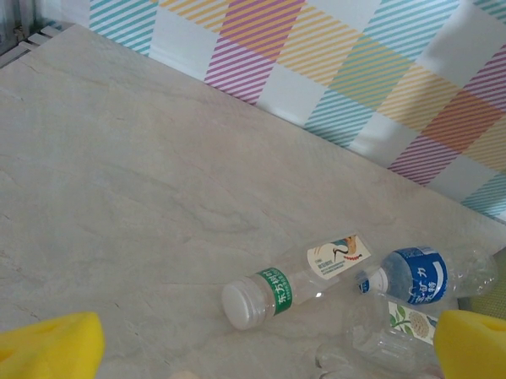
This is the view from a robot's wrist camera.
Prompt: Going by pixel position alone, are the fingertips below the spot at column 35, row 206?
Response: yep

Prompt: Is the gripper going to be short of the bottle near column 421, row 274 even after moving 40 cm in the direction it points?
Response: nope

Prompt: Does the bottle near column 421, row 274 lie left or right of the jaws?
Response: right

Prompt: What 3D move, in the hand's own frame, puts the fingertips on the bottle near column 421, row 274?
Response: right: 16.7 cm, down: 15.2 cm and forward: 21.6 cm

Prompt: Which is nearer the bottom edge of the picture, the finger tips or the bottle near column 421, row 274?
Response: the finger tips

